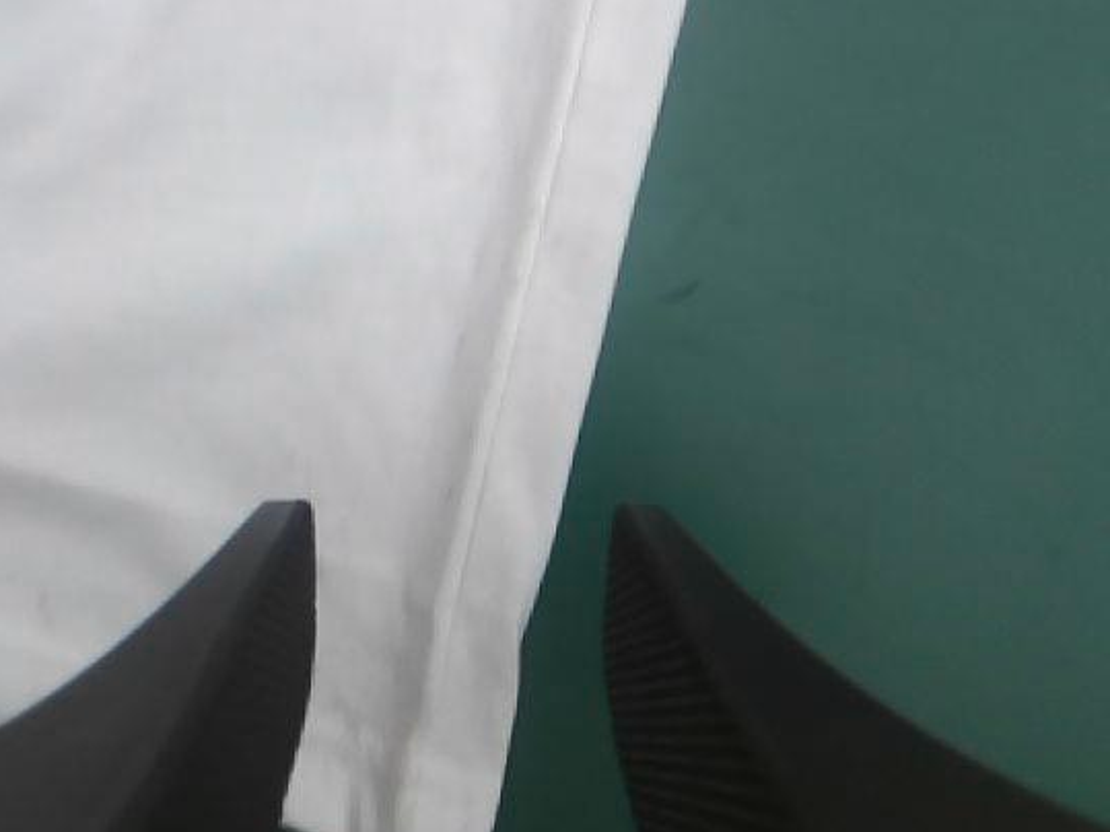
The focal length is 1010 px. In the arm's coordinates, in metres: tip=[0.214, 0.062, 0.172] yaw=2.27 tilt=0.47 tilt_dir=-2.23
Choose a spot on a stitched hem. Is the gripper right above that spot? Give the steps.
Stitched hem: pixel (557, 297)
Where the gripper would land: (497, 503)
Gap right in the picture ≈ 0.012 m
Gap up in the picture ≈ 0.042 m
Picture right, in the arm's axes = (cos(yaw), sin(yaw)) = (cos(2.27), sin(2.27)) = (-0.644, 0.765)
Picture up, in the arm's axes = (-sin(yaw), cos(yaw)) = (-0.765, -0.644)
Move = gap right * picture right + gap up * picture up = 0.012 * (-0.644, 0.765) + 0.042 * (-0.765, -0.644) = (-0.040, -0.018) m
Goal = tip + move = (0.214, 0.062) + (-0.040, -0.018) = (0.174, 0.044) m
Length of the move = sqrt((-0.040)^2 + (-0.018)^2) = 0.044 m
Lined up (within 0.02 m)? 0.044 >= 0.02, so no
